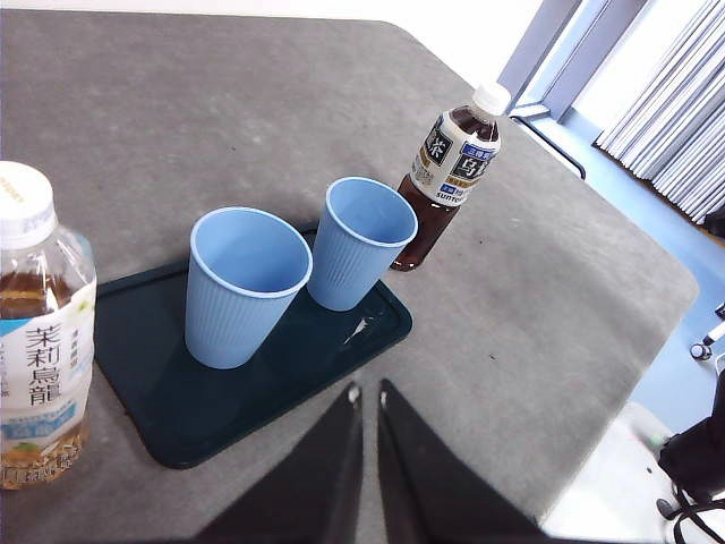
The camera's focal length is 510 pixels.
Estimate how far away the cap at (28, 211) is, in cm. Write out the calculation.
True size ≈ 3.0 cm
Edges: (28, 167), (28, 246)
Size in pixels = 246 - 167 = 79 px
Distance from the camera = focal length * true size / size in pixels = 510 * 3.0 / 79 = 19.4 cm
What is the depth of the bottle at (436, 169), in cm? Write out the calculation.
True size ≈ 6.3 cm
Edges: (415, 156), (469, 191)
Size in pixels = sqrt((469 - 415)^2 + (191 - 156)^2) = 64 px
Distance from the camera = focal length * true size / size in pixels = 510 * 6.3 / 64 = 50.2 cm
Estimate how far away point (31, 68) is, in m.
0.548
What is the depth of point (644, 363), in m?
0.643
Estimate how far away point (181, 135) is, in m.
0.577
